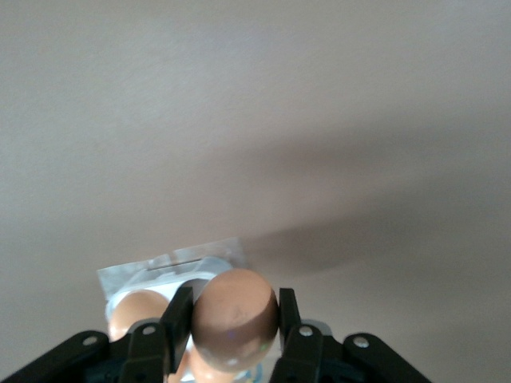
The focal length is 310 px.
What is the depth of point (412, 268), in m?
0.255
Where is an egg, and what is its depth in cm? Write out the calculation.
Position in the image: (140, 305)
Endpoints: (109, 324), (162, 295)
Size in the image = √((162 − 109)² + (324 − 295)²) = 60 px
True size ≈ 4.5 cm
Depth = focal length × true size ÷ size in the image = 310 × 4.5 ÷ 60 = 23.2 cm
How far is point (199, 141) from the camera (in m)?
0.241
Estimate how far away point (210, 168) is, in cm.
24.6
